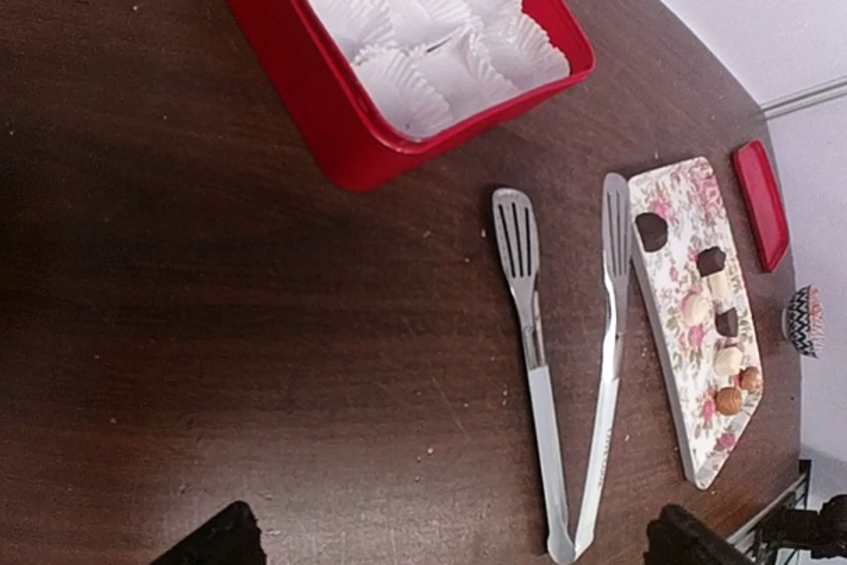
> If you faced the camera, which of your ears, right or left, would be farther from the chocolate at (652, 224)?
right
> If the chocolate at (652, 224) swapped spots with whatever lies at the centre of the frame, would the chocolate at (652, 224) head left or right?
left
